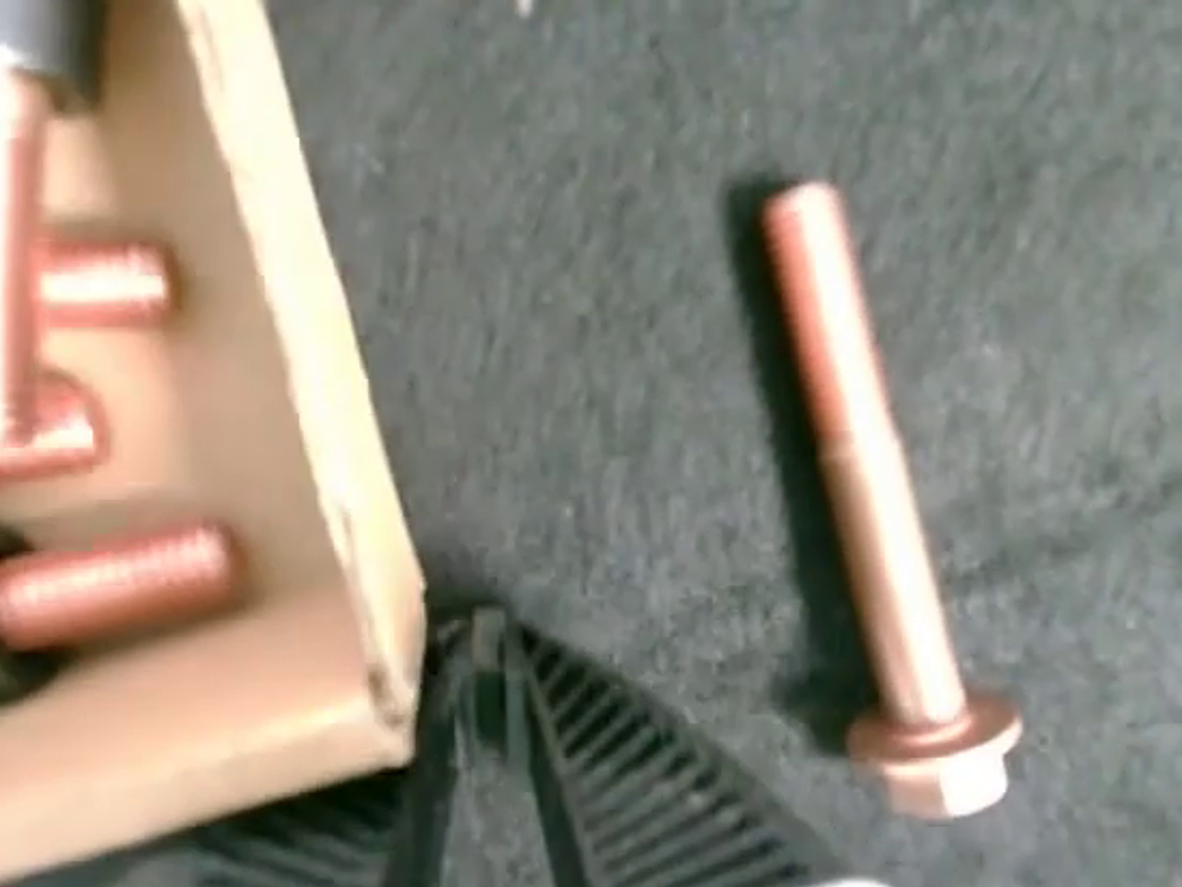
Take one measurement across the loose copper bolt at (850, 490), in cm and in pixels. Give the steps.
True size ≈ 8.4 cm
Endpoints: (764, 243), (963, 815)
Apparent size = √((963 − 764)² + (815 − 243)²) = 606 px
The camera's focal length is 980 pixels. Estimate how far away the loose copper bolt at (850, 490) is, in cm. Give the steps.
Depth = focal length × true size / apparent size = 980 × 8.4 / 606 = 13.6 cm
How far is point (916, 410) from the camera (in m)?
0.137
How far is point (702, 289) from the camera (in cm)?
13.3
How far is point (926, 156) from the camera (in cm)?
13.1
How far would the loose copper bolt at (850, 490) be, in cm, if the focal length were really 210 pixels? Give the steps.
Depth = focal length × true size / apparent size = 210 × 8.4 / 606 = 2.9 cm
